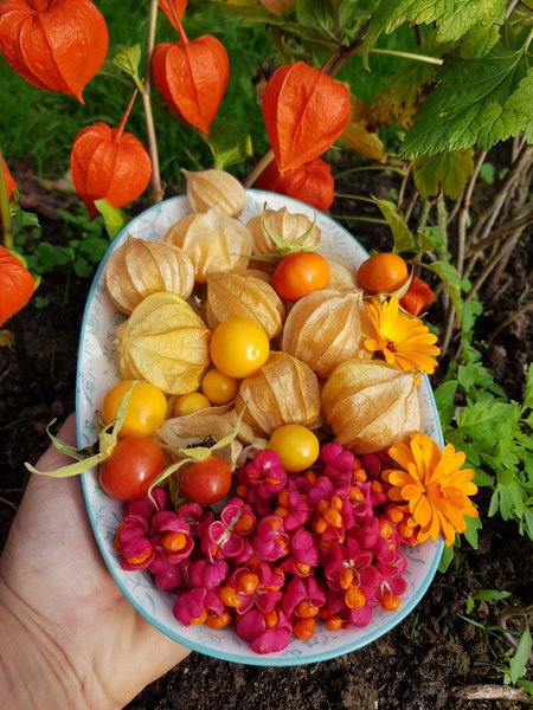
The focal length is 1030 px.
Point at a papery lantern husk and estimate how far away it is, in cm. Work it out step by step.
Position in the image: (165, 344)
Endpoints: (143, 299), (187, 392)
Span in pixels = √((187 − 143)² + (392 − 299)²) = 103 px
Physical span ≈ 4.2 cm
Depth = focal length × physical span ÷ span in pixels = 1030 × 4.2 ÷ 103 = 42.0 cm
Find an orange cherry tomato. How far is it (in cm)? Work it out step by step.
Position in the image: (136, 410)
Endpoints: (102, 405), (166, 412)
Span in pixels = √((166 − 102)² + (412 − 405)²) = 64 px
Physical span ≈ 2.5 cm
Depth = focal length × physical span ÷ span in pixels = 1030 × 2.5 ÷ 64 = 40.2 cm
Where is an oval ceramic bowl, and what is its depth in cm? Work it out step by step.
Position in the image: (111, 510)
Endpoints: (133, 223), (289, 663)
Span in pixels = √((289 − 133)² + (663 − 223)²) = 467 px
Physical span ≈ 18.1 cm
Depth = focal length × physical span ÷ span in pixels = 1030 × 18.1 ÷ 467 = 39.9 cm
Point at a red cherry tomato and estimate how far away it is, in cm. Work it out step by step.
Position in the image: (132, 468)
Endpoints: (108, 495), (154, 441)
Span in pixels = √((154 − 108)² + (495 − 441)²) = 71 px
Physical span ≈ 2.7 cm
Depth = focal length × physical span ÷ span in pixels = 1030 × 2.7 ÷ 71 = 39.2 cm
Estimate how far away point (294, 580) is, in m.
0.38
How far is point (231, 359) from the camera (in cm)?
41.0
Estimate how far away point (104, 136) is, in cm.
43.1
